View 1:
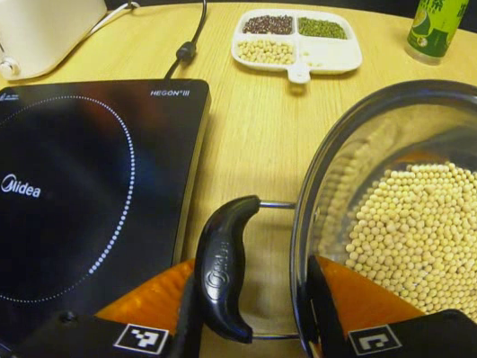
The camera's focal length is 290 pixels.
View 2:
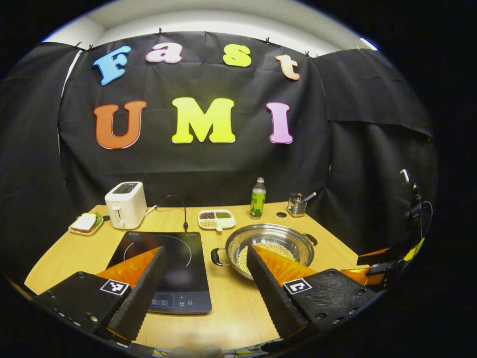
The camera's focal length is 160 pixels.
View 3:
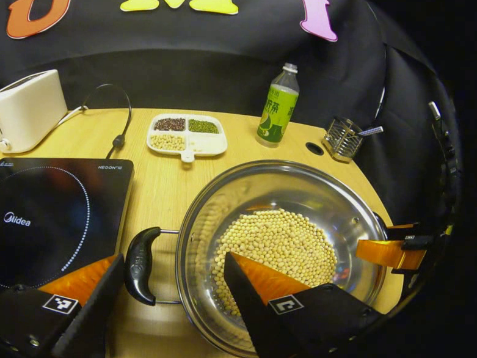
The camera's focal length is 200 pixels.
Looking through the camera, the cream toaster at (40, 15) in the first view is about 243 mm away.
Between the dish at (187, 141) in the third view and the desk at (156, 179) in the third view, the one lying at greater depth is the dish.
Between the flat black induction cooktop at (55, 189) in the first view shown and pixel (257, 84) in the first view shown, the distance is 216 mm.
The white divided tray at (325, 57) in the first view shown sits 277 mm from the camera.
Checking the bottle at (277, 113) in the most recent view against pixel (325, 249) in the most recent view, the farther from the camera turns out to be the bottle at (277, 113) in the most recent view.
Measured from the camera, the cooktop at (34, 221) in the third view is 112 mm away.
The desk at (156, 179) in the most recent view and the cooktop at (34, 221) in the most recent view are 187 mm apart.
